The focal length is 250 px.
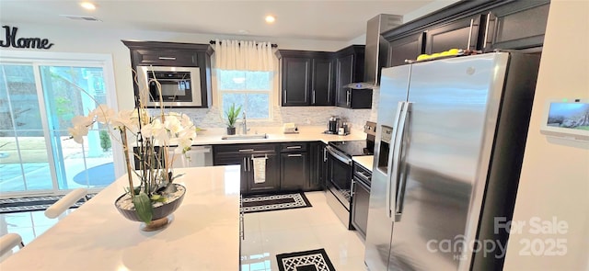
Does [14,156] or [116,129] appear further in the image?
[14,156]

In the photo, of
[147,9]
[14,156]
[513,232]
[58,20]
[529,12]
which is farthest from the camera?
[14,156]

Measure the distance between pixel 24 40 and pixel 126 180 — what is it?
3.00 meters

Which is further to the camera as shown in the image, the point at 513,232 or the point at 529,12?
the point at 529,12

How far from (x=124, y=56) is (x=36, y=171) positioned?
7.21ft

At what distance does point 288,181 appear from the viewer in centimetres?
364

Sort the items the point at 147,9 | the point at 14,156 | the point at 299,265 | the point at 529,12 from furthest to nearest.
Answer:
the point at 14,156
the point at 147,9
the point at 299,265
the point at 529,12

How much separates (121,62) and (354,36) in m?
3.39

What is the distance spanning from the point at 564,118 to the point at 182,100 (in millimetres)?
3543

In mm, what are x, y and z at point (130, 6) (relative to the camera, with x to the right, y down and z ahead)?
(-1646, -1291, 2461)

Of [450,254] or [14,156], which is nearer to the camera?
[450,254]

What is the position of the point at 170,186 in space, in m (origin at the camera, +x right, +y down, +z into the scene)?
(-0.63, 0.26, 1.25)

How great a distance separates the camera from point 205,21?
294 cm

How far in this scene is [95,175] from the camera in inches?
152

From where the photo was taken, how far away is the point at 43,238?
1142 mm

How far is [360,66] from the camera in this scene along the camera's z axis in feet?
10.6

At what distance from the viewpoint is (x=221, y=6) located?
8.02ft

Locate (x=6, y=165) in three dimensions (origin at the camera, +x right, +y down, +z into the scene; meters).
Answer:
(-4.17, 0.44, 3.56)

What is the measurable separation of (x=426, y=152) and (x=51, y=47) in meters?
4.60

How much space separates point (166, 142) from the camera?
112 cm

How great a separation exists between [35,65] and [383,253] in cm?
482

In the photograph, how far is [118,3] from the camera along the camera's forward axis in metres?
2.36

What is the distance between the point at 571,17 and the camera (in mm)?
816
